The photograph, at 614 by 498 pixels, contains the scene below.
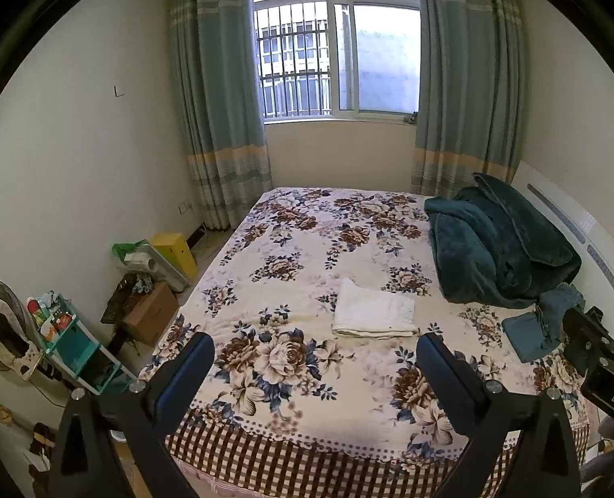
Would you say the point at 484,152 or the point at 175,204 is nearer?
the point at 484,152

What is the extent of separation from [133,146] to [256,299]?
1.572m

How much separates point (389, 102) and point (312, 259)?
1.486m

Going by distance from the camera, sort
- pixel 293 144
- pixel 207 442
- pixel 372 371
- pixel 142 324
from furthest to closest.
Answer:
pixel 293 144 → pixel 142 324 → pixel 372 371 → pixel 207 442

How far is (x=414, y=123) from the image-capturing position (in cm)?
154.4

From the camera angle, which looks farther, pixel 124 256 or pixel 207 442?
pixel 124 256

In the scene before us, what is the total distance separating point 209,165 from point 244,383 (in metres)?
1.936

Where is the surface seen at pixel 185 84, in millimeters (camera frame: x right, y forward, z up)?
(-1053, 1560, 1424)

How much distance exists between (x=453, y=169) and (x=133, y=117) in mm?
2434

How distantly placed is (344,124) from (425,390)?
5.835ft

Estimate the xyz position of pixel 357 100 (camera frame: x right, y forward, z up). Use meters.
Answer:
(0.390, 1.662, 1.196)

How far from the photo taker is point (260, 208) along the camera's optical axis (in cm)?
152.9

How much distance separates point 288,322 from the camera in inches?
31.81

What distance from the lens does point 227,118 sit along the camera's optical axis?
174.6cm

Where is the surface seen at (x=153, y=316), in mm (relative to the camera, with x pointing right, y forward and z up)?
(-968, 1266, -408)

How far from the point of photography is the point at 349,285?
935mm

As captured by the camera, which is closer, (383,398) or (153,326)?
(383,398)

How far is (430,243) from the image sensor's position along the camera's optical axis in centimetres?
112.7

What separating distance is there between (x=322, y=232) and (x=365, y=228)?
9.22 inches

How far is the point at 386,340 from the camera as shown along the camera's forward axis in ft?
2.393

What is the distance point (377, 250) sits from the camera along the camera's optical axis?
1113 millimetres

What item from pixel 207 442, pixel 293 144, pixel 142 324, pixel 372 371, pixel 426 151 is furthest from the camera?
pixel 293 144

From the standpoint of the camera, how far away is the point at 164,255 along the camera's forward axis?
157.1 cm
